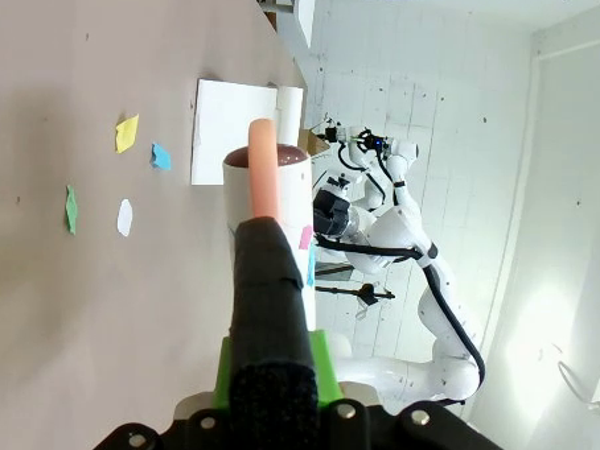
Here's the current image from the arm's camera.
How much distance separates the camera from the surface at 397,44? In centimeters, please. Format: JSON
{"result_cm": 397.1}
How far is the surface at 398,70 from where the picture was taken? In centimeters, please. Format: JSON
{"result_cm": 401.6}
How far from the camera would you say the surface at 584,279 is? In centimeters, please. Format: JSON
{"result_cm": 277.1}
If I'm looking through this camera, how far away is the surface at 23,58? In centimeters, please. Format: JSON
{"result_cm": 17.3}
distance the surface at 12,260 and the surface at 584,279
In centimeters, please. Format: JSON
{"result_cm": 329.7}
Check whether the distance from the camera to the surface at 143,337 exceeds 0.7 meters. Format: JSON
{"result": false}
